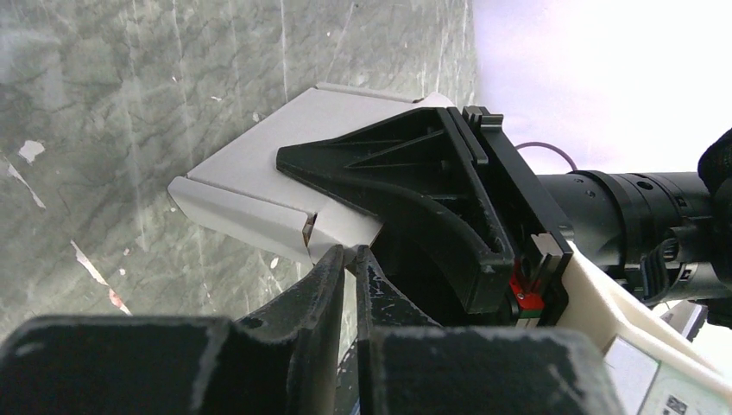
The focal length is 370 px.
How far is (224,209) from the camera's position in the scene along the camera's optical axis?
168 mm

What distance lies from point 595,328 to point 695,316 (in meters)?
0.628

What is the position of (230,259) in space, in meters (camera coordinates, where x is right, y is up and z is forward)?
(-0.079, -0.029, 0.220)

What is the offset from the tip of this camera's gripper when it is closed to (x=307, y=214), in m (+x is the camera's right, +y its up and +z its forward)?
(-0.018, 0.015, 0.006)

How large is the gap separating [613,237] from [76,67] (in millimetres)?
217

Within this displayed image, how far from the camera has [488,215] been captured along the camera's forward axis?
4.42 inches

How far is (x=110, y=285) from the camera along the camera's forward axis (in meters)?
0.165

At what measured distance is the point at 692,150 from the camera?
0.583m

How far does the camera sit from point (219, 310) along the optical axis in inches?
8.50

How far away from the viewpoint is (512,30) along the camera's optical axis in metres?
0.610

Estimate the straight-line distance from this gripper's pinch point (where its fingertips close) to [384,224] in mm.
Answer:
19

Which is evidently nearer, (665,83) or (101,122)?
(101,122)

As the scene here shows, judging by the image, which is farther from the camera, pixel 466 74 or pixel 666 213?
pixel 466 74

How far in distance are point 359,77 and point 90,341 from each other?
1.022 ft

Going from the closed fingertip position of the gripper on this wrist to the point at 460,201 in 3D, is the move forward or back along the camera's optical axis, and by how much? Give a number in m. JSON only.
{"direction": "back", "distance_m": 0.020}

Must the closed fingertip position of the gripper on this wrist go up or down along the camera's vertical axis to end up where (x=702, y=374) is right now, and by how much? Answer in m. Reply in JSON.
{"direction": "down", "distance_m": 0.017}

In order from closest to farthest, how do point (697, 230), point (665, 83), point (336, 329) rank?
point (336, 329) → point (697, 230) → point (665, 83)

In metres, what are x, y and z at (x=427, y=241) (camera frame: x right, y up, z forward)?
(0.021, -0.011, 0.126)

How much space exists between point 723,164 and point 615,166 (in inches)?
23.69

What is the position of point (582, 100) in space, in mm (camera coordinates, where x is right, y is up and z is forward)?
(364, 183, 619)

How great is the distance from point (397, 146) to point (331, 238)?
0.048 meters

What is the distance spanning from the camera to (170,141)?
0.182 meters

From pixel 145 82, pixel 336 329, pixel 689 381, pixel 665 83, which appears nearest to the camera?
pixel 689 381

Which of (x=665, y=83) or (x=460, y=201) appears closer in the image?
(x=460, y=201)

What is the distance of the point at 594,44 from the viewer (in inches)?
22.32

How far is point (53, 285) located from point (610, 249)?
8.47 inches

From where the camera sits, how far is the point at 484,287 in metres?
0.103
